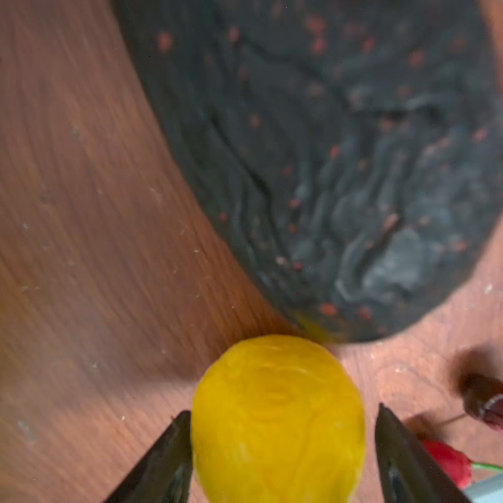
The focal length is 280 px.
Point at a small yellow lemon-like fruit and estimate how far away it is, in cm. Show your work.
Position in the image: (277, 404)
Edges: (191, 419), (364, 419)
Size in pixels = 364 − 191 = 173 px
True size ≈ 5.2 cm
Depth = focal length × true size / size in pixels = 280 × 5.2 / 173 = 8.4 cm
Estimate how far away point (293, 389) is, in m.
0.082
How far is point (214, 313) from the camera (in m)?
0.101
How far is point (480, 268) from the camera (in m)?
0.112
